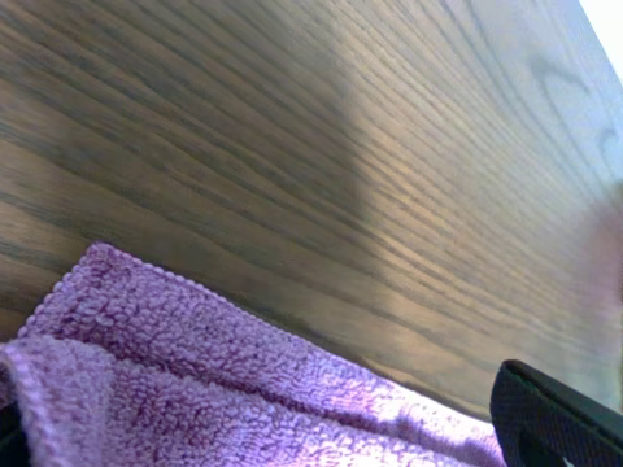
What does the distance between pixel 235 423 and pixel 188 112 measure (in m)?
0.088

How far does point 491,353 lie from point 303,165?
154 millimetres

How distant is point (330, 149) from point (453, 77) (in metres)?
0.098

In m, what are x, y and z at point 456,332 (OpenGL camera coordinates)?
(0.069, -0.047, -0.203)

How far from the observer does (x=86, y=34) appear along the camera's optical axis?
99 millimetres

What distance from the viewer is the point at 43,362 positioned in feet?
0.260

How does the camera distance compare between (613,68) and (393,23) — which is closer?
(393,23)

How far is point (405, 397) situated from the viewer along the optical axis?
172 millimetres

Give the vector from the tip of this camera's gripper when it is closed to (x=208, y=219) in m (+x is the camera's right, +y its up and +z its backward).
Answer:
(-0.024, 0.038, -0.024)

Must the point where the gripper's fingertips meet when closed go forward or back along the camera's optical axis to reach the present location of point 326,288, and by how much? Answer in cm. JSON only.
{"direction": "forward", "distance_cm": 5.4}

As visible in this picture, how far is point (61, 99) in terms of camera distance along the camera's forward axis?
0.312 feet

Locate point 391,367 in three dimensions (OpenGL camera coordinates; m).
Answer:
(0.032, -0.054, -0.171)

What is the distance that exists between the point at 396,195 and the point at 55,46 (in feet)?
0.421

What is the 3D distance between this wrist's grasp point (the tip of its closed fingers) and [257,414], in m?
0.034

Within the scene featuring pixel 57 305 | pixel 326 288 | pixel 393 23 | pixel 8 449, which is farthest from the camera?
pixel 393 23

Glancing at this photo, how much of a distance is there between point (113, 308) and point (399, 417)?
4.73 inches

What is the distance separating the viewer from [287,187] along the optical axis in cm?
13.9

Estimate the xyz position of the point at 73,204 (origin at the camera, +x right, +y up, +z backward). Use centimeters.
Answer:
(-5.6, 0.7, -9.6)

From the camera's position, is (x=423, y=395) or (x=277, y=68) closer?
(x=277, y=68)

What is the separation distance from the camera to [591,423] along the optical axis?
6.6cm

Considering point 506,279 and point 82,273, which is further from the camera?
point 506,279

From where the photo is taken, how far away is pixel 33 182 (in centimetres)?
9.1

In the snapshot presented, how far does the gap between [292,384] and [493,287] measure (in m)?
0.143

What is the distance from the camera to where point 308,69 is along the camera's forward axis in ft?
0.481

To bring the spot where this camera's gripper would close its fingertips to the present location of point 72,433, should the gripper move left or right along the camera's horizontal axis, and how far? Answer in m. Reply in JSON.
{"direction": "left", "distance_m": 0.040}

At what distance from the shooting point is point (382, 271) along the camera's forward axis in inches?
6.66

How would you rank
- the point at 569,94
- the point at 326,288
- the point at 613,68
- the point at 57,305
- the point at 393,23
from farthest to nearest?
the point at 613,68 > the point at 569,94 > the point at 393,23 > the point at 326,288 > the point at 57,305
